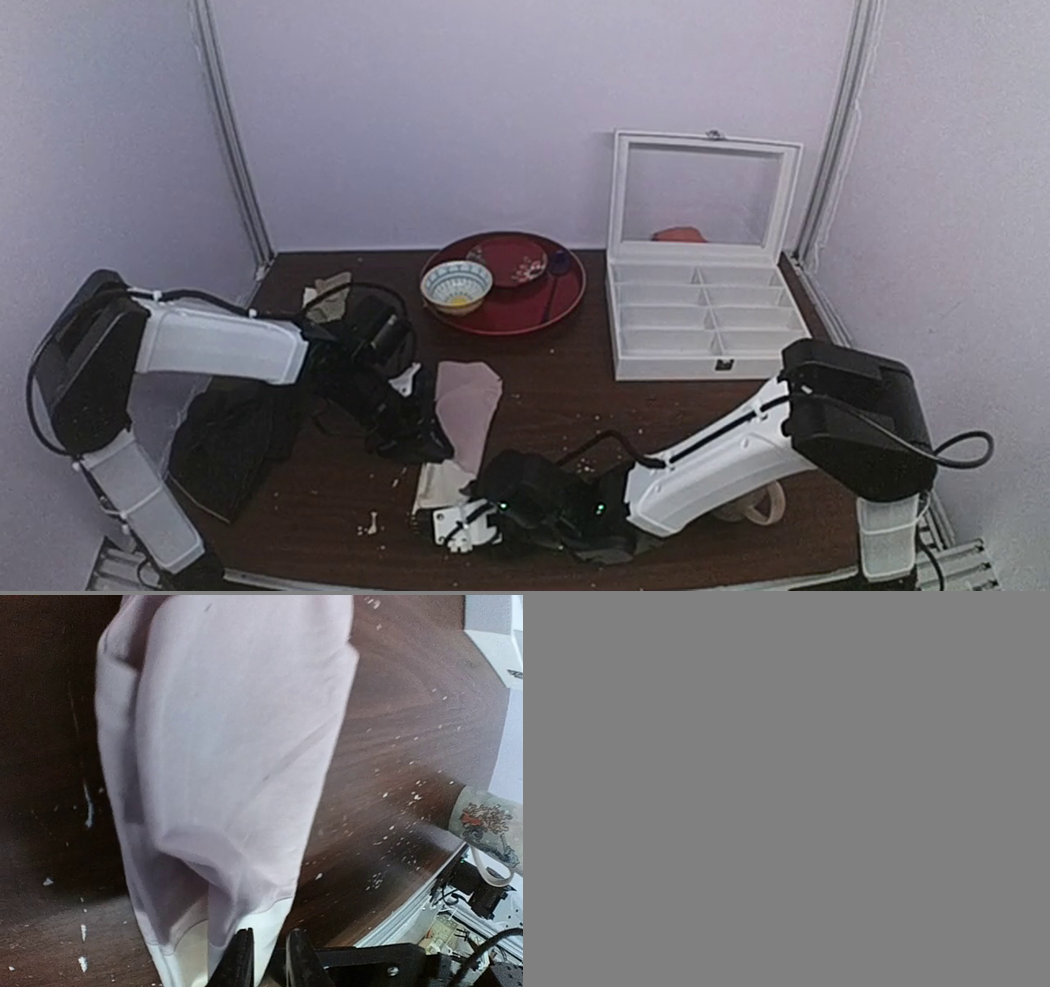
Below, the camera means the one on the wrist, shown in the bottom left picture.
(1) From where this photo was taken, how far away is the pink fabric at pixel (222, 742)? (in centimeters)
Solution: 9.3
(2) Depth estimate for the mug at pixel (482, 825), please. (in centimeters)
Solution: 28.4
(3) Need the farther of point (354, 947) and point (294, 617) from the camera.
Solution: point (354, 947)
